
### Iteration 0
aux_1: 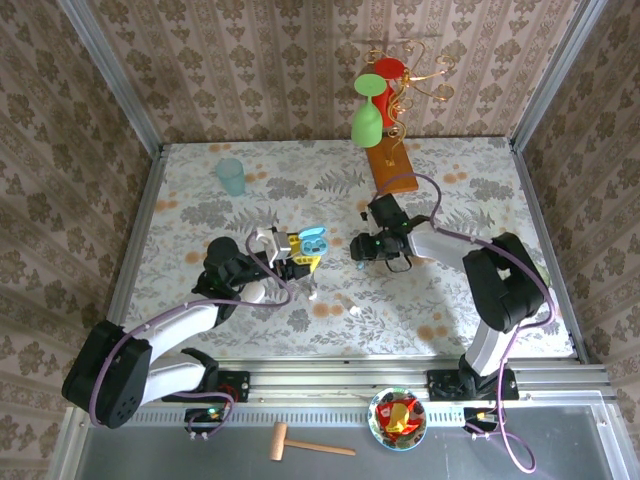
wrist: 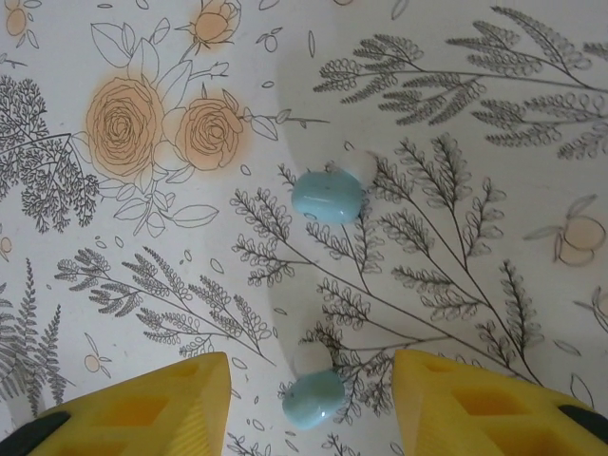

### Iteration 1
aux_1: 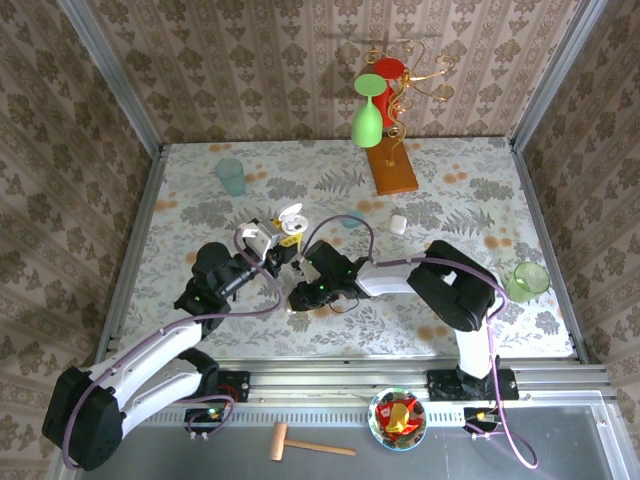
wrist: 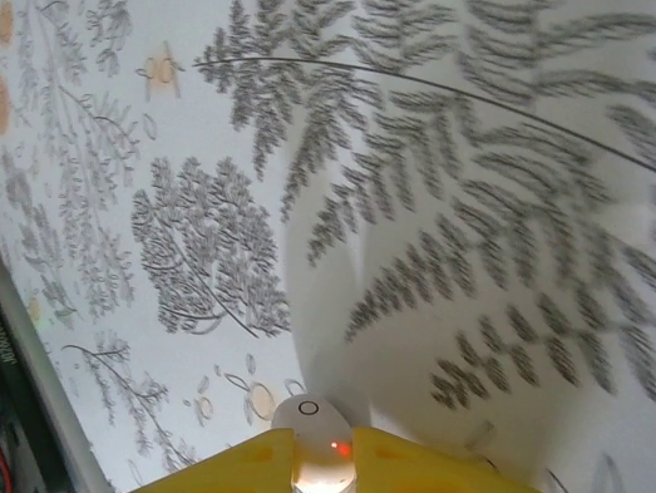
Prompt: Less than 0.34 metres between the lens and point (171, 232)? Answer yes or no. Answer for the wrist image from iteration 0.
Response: Yes.

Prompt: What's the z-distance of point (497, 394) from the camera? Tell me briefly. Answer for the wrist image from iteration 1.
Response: In camera coordinates, point (497, 394) has a depth of 0.080 metres.

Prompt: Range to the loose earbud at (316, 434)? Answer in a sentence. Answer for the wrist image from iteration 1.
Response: By my estimate, the loose earbud at (316, 434) is 0.091 metres from the camera.

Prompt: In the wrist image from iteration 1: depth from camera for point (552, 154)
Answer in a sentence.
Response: The estimated depth of point (552, 154) from the camera is 0.073 metres.

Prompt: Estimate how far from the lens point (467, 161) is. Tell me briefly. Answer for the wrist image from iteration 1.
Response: Point (467, 161) lies at roughly 0.082 metres from the camera.

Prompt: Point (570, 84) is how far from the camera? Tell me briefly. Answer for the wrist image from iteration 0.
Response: The picture puts point (570, 84) at a depth of 0.097 metres.

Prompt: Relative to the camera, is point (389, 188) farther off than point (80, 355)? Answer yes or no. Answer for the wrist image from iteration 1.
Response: No.

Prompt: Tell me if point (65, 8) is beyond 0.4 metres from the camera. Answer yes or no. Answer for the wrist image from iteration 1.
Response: No.

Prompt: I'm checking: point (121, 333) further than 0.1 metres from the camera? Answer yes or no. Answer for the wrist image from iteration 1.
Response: Yes.

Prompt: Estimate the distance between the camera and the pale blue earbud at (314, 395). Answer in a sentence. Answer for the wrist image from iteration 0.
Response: Measured from the camera, the pale blue earbud at (314, 395) is 0.113 metres away.

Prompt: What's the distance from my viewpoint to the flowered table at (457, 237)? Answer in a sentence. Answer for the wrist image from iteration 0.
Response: The flowered table at (457, 237) appears at a camera distance of 0.109 metres.

